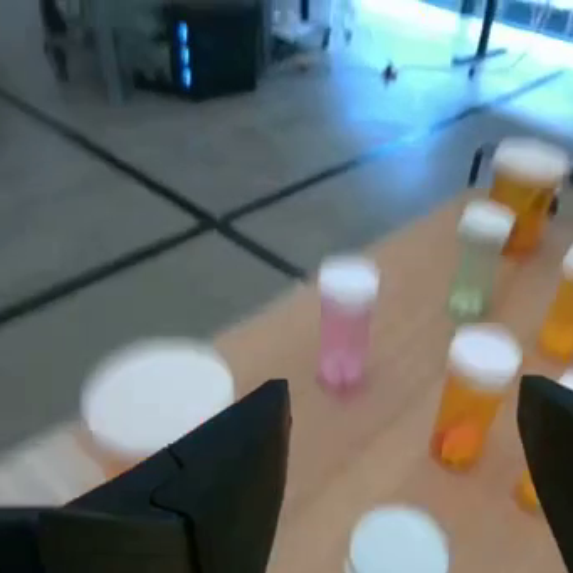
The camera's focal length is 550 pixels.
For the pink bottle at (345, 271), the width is 2.1 cm.
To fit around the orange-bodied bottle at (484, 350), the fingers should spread 2.2 cm.
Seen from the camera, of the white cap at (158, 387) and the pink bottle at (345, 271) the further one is the pink bottle.
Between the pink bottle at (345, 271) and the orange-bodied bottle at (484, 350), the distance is 7.1 cm.
